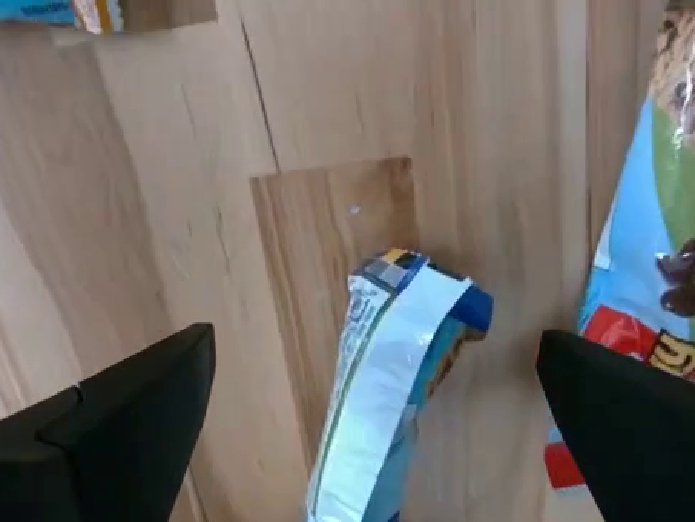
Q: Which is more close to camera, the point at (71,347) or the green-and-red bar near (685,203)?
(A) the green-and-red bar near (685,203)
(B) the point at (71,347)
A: (A)
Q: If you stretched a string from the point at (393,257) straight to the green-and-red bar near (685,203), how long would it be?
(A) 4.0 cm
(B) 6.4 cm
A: (B)
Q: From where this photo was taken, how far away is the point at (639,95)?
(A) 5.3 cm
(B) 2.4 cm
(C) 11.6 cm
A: (C)
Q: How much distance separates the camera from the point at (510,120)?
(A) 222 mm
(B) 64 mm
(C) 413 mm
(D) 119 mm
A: (D)
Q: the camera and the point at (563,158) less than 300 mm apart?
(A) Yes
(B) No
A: (A)
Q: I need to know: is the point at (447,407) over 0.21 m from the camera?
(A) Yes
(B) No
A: (B)
